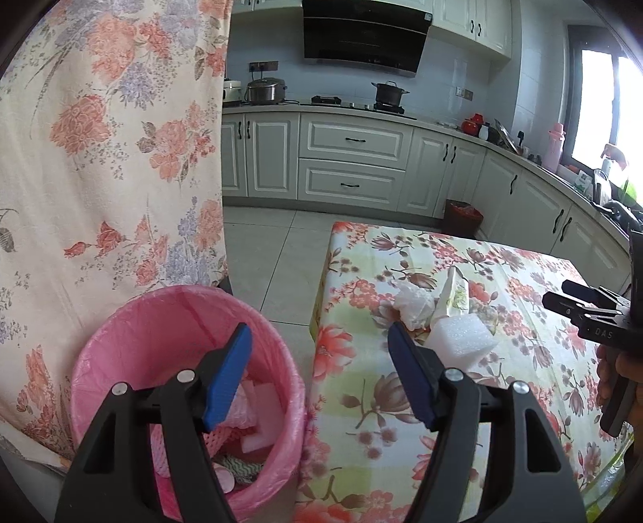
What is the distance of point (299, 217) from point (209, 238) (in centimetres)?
125.8

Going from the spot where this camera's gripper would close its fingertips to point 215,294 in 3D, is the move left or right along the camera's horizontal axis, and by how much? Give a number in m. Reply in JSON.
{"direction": "left", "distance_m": 0.110}

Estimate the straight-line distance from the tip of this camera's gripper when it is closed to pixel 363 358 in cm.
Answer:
17.7

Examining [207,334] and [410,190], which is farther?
[410,190]

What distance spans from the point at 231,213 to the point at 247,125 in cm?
67.5

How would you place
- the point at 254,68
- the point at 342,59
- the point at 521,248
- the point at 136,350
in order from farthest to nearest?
1. the point at 254,68
2. the point at 342,59
3. the point at 521,248
4. the point at 136,350

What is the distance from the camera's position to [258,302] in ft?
3.714

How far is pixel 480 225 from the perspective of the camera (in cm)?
147.7

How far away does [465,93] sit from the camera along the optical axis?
149.8cm

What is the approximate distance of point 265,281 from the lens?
1241 millimetres

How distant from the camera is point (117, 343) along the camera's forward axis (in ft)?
0.670

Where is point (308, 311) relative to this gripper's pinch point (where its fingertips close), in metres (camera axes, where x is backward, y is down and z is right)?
(-0.986, 0.179, -0.052)

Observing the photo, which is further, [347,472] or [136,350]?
[136,350]

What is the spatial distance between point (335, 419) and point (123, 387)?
216 mm

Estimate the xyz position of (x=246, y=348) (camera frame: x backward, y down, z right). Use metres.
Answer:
(-0.109, 0.039, -0.035)

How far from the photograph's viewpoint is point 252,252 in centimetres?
142.7

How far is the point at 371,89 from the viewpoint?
1613mm

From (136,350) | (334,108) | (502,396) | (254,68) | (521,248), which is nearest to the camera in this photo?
(502,396)

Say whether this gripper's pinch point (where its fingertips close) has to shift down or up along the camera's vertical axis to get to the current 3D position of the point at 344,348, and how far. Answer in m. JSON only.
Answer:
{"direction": "down", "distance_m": 0.067}

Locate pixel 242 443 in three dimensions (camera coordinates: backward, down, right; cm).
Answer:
(-24.8, 22.9, -10.0)

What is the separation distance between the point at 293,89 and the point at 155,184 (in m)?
1.883

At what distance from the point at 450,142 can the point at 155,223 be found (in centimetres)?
171.9

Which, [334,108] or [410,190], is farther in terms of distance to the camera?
[410,190]

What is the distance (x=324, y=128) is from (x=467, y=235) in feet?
3.964

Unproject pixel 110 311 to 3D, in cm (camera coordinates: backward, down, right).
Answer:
(-25.4, 6.7, -29.8)

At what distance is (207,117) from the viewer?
1.392ft

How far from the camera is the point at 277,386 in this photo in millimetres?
274
